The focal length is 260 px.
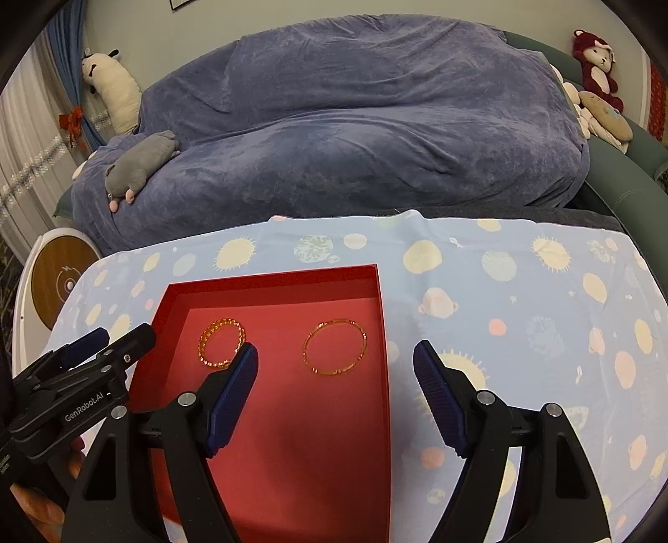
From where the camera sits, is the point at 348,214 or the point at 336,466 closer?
the point at 336,466

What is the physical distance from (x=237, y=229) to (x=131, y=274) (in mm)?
239

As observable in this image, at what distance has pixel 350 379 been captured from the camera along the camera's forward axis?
213mm

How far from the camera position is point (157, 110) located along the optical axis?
0.967 m

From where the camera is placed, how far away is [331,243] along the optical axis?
329 mm

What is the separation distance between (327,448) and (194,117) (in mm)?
1471

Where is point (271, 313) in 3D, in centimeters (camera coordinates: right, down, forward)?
(-6.9, 3.4, 27.2)

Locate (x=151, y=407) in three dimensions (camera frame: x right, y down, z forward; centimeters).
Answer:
(-19.4, 13.3, 19.8)

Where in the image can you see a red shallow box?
(380,359)

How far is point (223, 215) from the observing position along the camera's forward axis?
786mm

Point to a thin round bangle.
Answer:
(334, 346)

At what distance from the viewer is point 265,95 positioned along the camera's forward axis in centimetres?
88.3

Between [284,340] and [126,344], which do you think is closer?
[126,344]

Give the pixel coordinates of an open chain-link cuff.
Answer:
(221, 343)

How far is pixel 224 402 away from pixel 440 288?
228mm

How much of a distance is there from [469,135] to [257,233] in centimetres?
70.7

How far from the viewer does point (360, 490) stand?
0.149m

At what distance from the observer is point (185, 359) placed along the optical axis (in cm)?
24.8

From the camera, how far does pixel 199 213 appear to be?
2.551 ft

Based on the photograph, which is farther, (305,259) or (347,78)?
(347,78)
